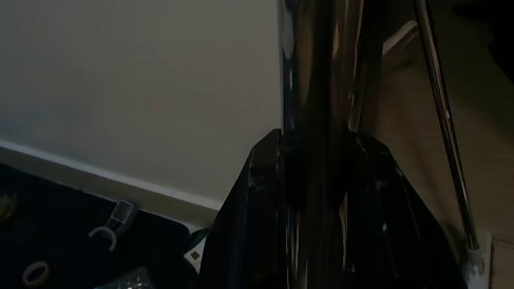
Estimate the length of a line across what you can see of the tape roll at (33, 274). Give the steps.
Physical size ~ 5.2 cm
Opposite edges: (22, 274), (49, 274)
Size in the image = 49 - 22 = 27 px
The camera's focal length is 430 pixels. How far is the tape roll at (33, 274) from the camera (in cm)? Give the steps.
Depth = focal length * physical size / size in the image = 430 * 5.2 / 27 = 82.8 cm
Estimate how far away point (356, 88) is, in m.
0.088
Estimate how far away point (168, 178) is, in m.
0.852
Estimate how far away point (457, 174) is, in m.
0.653
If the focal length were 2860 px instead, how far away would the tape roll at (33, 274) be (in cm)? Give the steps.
Depth = focal length * physical size / size in the image = 2860 * 5.2 / 27 = 550.8 cm
